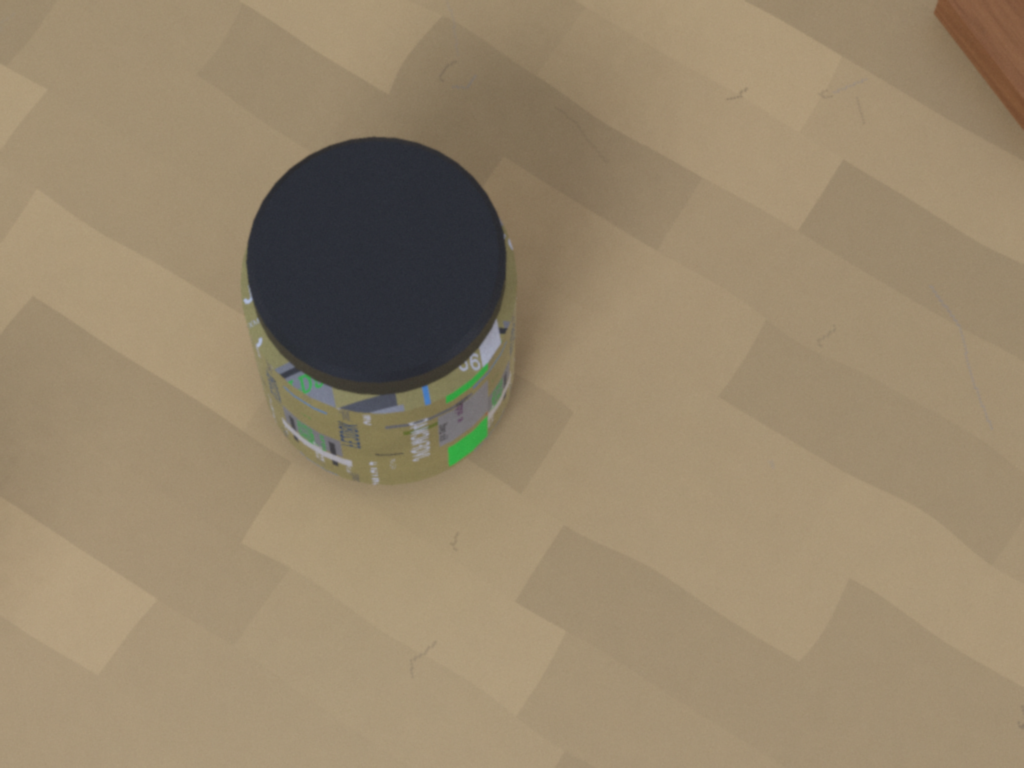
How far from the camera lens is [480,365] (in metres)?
0.761

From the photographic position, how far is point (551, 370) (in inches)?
33.22

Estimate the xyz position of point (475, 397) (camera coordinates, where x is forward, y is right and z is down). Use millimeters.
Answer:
(781, -10, 4)

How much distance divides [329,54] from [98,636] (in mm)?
186

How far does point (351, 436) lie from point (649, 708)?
116mm

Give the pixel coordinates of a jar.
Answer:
(381, 309)

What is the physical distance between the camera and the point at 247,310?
2.509ft

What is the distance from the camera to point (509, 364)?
0.802 meters

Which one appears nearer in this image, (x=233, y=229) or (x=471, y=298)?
(x=471, y=298)

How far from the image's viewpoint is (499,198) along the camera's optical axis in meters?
0.859

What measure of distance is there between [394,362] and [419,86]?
0.499 feet

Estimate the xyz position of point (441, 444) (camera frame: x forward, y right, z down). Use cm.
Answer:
(80.1, -1.9, 1.6)

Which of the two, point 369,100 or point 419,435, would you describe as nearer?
point 419,435

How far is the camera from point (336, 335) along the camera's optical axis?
29.25 inches

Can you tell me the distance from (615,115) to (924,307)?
0.351ft

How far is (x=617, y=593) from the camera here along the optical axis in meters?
0.825

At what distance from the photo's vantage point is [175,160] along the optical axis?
0.861m
